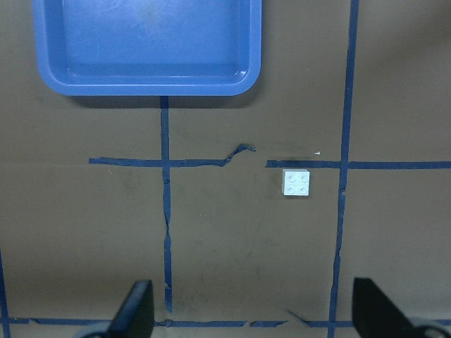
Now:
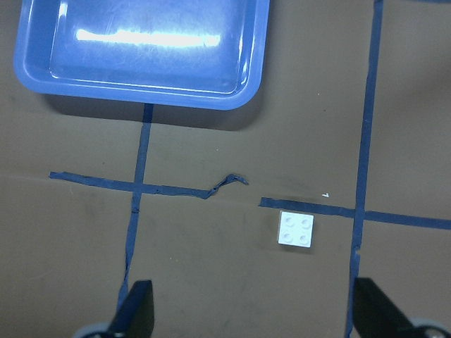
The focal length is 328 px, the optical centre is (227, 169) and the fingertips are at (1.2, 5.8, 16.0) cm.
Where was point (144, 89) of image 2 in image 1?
[159, 82]
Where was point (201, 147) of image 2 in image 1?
[214, 125]
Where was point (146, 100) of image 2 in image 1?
[163, 93]
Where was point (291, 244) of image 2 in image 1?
[294, 194]
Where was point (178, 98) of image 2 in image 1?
[190, 89]
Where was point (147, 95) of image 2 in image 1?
[163, 89]
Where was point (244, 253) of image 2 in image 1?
[257, 204]
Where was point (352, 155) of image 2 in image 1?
[337, 118]
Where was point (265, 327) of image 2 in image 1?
[278, 254]
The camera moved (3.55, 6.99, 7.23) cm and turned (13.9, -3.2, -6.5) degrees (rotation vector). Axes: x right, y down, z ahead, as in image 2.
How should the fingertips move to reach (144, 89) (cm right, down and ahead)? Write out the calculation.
Same point in image 1: (159, 82)
Lens distortion: small
With the camera's turn undone = (159, 82) rotated by (-13.9, 3.2, 6.5) degrees = (185, 158)
Shift in y = 158 − 89 = 69 px
Pixels from centre = 158 − 169 = -11 px
Depth = (focal length × move down − pixels from centre × move ahead) ÷ shift = (328 × 6.99 − (-11) × 7.23) ÷ 69 = (2292.72 − (-79.53)) ÷ 69 = 2372.25 ÷ 69 = 34.4 cm
Right of the camera = (x − centre x) × depth ÷ focal length = (144 − 227) × 34.4 ÷ 328 = -8.7 cm
Down from the camera = (y − centre y) × depth ÷ focal length = (89 − 169) × 34.4 ÷ 328 = -8.4 cm
From the fingertips = (right, down, depth) − fingertips = (-8.7, -8.4, 34.4) − (1.2, 5.8, 16.0) = (-9.9, -14.2, 18.4) cm
Between the fingers? no
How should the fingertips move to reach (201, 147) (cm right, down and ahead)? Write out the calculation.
Same point in image 1: (214, 125)
Lens distortion: small
With the camera's turn undone = (214, 125) rotated by (-13.9, 3.2, 6.5) degrees = (233, 205)
Shift in y = 205 − 147 = 58 px
Pixels from centre = 205 − 169 = 36 px
Depth = (focal length × move down − pixels from centre × move ahead) ÷ shift = (328 × 6.99 − 36 × 7.23) ÷ 58 = (2292.72 − 260.28) ÷ 58 = 2032.44 ÷ 58 = 35.0 cm
Right of the camera = (x − centre x) × depth ÷ focal length = (201 − 227) × 35.0 ÷ 328 = -2.8 cm
Down from the camera = (y − centre y) × depth ÷ focal length = (147 − 169) × 35.0 ÷ 328 = -2.3 cm
From the fingertips = (right, down, depth) − fingertips = (-2.8, -2.3, 35.0) − (1.2, 5.8, 16.0) = (-4.0, -8.1, 19.0) cm
Between the fingers? no
